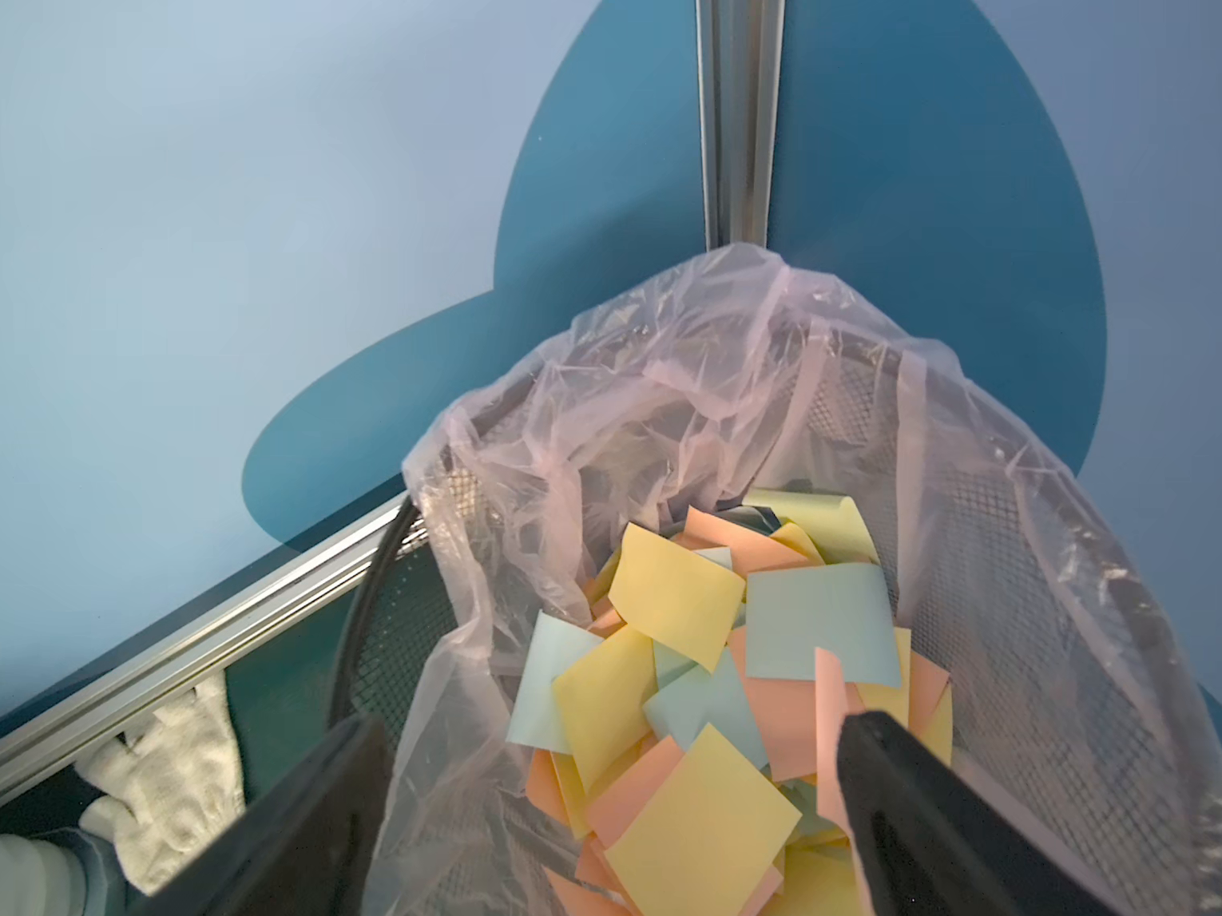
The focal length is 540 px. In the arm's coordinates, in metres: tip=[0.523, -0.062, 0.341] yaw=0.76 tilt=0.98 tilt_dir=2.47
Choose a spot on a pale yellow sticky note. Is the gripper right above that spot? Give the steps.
Pale yellow sticky note: at (690, 860)
Where the gripper would land: (692, 775)
Error right in the image ≈ -0.003 m
Error up in the image ≈ -0.029 m
Image right, in the arm's axes = (cos(yaw), sin(yaw)) = (cos(0.76), sin(0.76)) = (0.725, 0.689)
Image up, in the arm's axes = (-sin(yaw), cos(yaw)) = (-0.689, 0.725)
Move = error right * image right + error up * image up = -0.003 * (0.725, 0.689) + (-0.029) * (-0.689, 0.725) = (0.018, -0.023) m
Goal = tip + move = (0.523, -0.062) + (0.018, -0.023) = (0.541, -0.085) m
Distance to move = sqrt(0.018^2 + (-0.023)^2) = 0.029 m
Lined up (within 0.02 m)? 0.029 >= 0.02, so no
